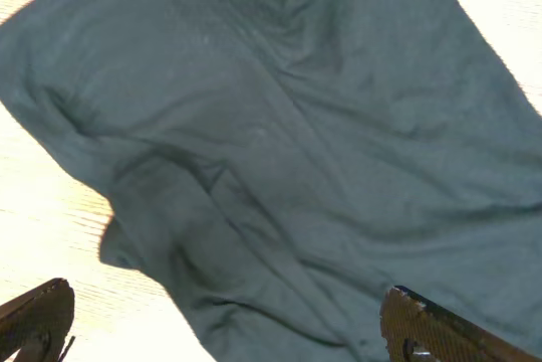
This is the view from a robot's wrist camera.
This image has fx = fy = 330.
how far forward must the claw go to be level with the dark cloth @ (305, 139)
23.0 centimeters
Does the dark cloth appear on the left or right relative to the tool tip?
right
